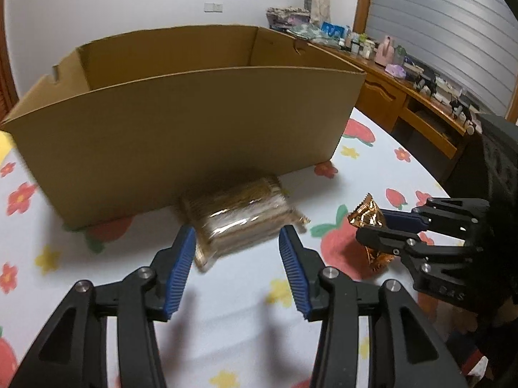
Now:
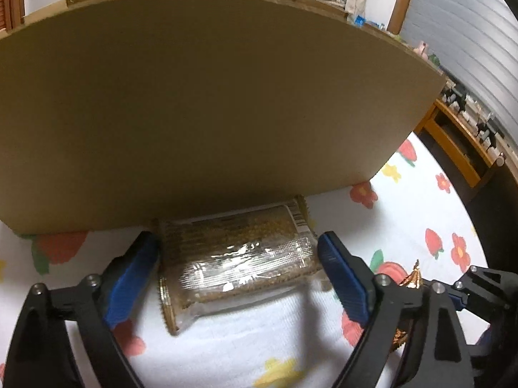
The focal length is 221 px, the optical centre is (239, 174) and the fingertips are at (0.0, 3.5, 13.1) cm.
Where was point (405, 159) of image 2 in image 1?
[363, 142]
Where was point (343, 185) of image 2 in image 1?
[308, 165]
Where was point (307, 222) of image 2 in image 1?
[280, 188]
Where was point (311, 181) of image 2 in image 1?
[279, 162]
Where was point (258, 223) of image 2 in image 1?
[247, 188]
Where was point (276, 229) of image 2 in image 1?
[259, 190]
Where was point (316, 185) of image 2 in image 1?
[284, 165]
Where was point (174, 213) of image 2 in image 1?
[191, 191]
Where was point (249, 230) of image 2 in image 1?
[242, 192]
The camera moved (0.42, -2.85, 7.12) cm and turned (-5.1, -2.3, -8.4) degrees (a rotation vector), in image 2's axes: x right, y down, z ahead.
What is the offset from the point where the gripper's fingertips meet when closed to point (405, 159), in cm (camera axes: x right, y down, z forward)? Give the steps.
Same point in image 1: (363, 142)
Lens distortion: too large to triangulate
Depth ~ 22.0 cm
Right of the camera ~ 21.2 cm
Down from the camera ~ -1.9 cm
From the fingertips = (right, down, depth) - fingertips = (21.2, -1.9, 22.0) - (0.0, 3.5, 13.1) = (21.2, -5.4, 8.9) cm
If I closed now, would that point be between the fingertips? no
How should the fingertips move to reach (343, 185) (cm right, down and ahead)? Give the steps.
Same point in image 1: (308, 165)
Lens distortion: small
Corrected for the turn = (308, 165) rotated by (5.1, 2.3, 8.4) degrees = (320, 156)
Shift in y = 156 - 185 = -29 px
Pixels from centre = 156 - 174 = -18 px
Depth = (focal length * move down - pixels from centre * move ahead) / shift = (221 * (-2.85) - (-18) * 7.12) / (-29) = (-629.85 - (-128.16)) / (-29) = -501.69 / (-29) = 17.3 cm
Right of the camera ~ 8.9 cm
Down from the camera ~ 0.9 cm
From the fingertips = (right, down, depth) - fingertips = (8.9, 0.9, 17.3) - (0.0, 3.5, 13.1) = (8.9, -2.6, 4.2) cm
If I closed now, would that point be between the fingertips? no
